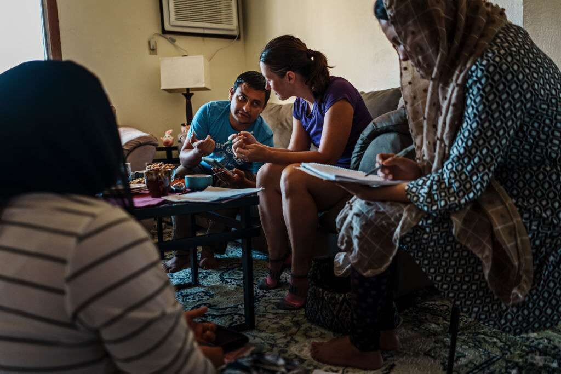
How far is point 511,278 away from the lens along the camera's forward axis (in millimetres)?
1150

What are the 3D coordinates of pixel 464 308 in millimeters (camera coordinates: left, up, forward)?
(-448, -296, 1189)

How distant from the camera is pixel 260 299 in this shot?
1.96 metres

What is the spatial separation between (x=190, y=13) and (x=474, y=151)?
3612 millimetres

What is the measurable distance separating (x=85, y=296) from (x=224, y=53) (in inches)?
165

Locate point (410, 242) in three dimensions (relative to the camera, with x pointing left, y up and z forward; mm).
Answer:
(-325, -139, 1224)

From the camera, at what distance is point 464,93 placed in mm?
1177

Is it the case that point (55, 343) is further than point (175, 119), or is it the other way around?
point (175, 119)

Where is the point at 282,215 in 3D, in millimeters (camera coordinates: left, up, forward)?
(-8, -117, 2010)

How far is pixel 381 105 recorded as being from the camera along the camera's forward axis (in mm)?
2322

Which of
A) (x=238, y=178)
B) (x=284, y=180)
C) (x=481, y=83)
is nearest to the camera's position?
(x=481, y=83)

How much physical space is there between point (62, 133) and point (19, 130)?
0.17 feet

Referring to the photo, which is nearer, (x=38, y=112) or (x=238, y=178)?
(x=38, y=112)

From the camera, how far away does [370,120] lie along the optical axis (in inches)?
82.8

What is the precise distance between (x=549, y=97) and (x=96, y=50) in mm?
3653

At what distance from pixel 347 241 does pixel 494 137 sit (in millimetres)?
469

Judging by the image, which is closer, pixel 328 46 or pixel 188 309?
pixel 188 309

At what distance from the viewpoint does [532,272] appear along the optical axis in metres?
1.14

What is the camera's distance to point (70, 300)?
53 cm

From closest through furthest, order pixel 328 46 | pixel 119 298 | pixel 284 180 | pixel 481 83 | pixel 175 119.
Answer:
pixel 119 298 → pixel 481 83 → pixel 284 180 → pixel 328 46 → pixel 175 119

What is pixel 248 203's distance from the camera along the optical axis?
1.58 metres

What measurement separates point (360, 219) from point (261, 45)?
3319 millimetres

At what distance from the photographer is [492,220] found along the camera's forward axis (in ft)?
3.76
